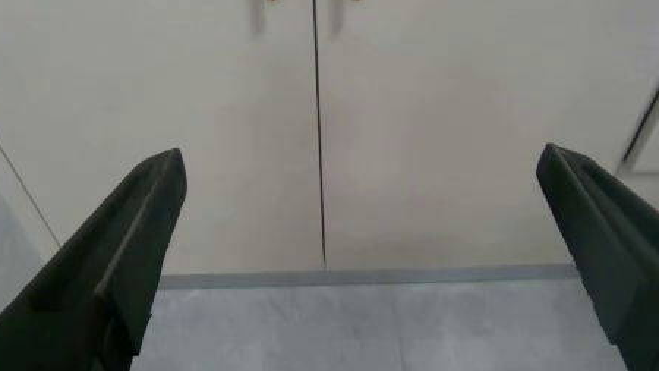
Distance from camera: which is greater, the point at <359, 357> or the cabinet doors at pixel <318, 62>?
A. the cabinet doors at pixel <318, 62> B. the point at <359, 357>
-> B. the point at <359, 357>
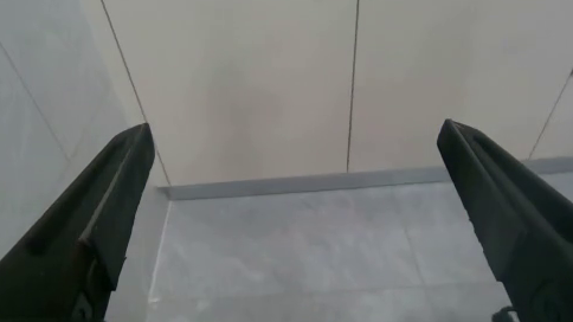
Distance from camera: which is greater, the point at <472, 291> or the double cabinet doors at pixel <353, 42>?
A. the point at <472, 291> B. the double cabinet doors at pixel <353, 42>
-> A. the point at <472, 291>
